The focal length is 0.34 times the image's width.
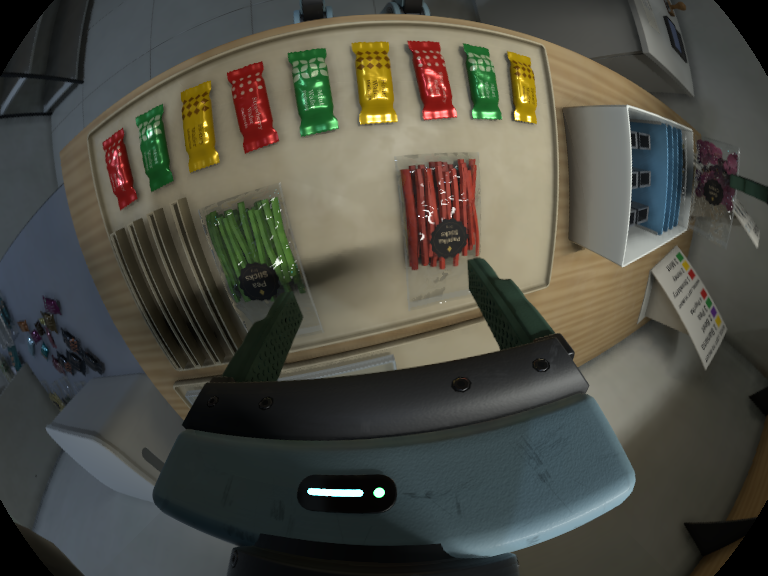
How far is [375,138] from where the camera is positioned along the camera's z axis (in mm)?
216

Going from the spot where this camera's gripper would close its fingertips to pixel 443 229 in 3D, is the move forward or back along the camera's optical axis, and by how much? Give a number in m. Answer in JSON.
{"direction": "forward", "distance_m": 0.092}

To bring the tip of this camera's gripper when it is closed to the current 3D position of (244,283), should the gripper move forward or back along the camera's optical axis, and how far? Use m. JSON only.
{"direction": "forward", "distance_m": 0.078}

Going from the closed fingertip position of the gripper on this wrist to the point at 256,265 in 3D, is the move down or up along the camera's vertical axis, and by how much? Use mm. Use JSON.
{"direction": "up", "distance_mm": 22}

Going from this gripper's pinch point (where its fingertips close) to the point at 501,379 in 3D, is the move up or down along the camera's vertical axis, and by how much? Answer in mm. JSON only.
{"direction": "down", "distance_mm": 20}

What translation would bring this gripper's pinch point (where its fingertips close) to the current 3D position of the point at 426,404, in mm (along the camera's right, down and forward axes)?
(12, 24, -99)

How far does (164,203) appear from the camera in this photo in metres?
0.19

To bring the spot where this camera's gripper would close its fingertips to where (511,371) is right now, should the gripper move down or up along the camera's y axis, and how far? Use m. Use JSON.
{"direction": "down", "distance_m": 0.019}

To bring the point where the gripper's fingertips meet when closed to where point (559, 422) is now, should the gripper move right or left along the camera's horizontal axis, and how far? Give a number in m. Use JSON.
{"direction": "right", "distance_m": 0.037}

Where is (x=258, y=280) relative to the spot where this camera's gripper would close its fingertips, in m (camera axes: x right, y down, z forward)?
(-0.117, -0.008, 0.079)

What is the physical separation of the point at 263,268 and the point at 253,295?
3.1 cm

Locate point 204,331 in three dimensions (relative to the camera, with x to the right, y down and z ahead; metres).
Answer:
(-0.203, 0.049, 0.249)

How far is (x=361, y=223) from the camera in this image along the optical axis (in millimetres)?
250

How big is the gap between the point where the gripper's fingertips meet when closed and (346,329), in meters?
0.16

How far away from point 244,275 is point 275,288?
0.03 meters

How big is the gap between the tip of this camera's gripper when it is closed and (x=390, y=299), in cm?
14.2

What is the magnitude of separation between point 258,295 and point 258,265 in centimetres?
3.2

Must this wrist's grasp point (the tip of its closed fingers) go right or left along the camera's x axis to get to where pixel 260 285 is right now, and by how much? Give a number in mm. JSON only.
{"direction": "left", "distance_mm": 116}

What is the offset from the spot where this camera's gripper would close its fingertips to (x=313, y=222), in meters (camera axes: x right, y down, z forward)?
(-0.065, -0.064, 0.087)

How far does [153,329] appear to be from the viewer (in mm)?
230
